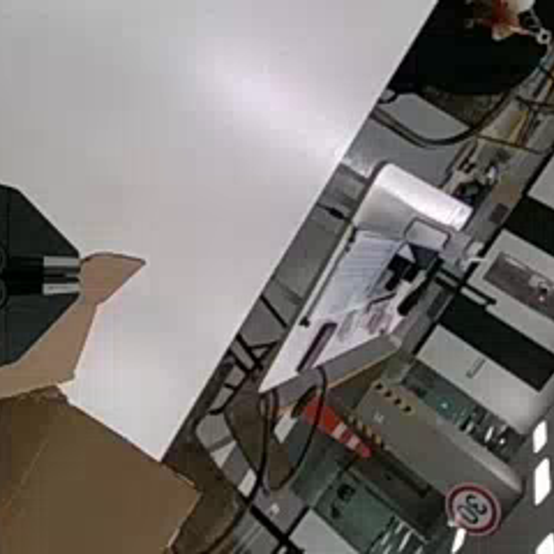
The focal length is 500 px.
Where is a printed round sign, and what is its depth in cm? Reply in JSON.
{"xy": [472, 502], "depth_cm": 440.6}
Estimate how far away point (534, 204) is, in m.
9.21
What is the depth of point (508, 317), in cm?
940.4
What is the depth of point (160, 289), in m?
0.45
